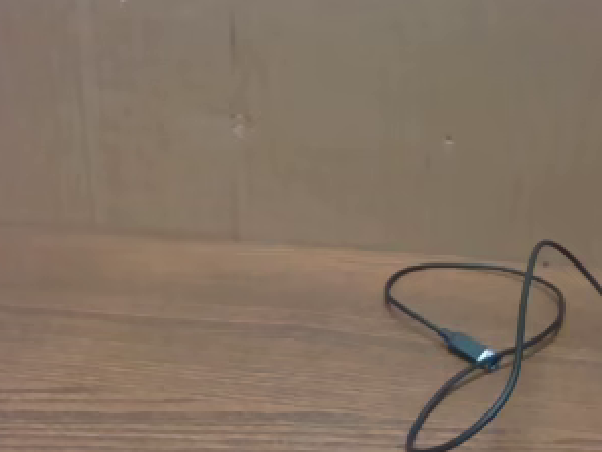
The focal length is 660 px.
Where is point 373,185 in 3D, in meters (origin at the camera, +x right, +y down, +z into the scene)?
(0.070, -0.037, 0.616)

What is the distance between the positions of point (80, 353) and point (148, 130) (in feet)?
0.805

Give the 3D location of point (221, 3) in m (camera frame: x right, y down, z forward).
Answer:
(-0.066, -0.190, 0.586)

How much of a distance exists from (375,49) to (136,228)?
11.55 inches

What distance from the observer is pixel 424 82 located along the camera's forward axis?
0.576 meters

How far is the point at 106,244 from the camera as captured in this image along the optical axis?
64.9 cm

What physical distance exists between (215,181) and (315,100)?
125 millimetres

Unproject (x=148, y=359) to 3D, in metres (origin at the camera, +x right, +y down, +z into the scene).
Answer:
(-0.104, 0.093, 0.461)

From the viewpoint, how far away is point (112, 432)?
38.8 centimetres

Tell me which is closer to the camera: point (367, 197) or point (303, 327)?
point (303, 327)

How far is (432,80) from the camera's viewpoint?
1.884ft

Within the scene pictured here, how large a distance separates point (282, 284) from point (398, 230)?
132 mm

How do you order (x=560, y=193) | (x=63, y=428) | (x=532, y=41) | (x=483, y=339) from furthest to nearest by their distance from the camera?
(x=560, y=193), (x=532, y=41), (x=483, y=339), (x=63, y=428)

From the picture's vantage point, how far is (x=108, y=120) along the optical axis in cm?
64.2

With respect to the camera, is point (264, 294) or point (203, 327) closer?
point (203, 327)

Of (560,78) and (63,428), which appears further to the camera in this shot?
(560,78)

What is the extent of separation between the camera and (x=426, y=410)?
402 mm

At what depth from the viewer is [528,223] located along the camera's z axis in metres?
0.601

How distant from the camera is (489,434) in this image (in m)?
0.381

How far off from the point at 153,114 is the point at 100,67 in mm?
61

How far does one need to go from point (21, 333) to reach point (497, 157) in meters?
0.417

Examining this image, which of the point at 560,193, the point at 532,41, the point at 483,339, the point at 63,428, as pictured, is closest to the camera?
the point at 63,428

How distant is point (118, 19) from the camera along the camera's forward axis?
0.608 metres
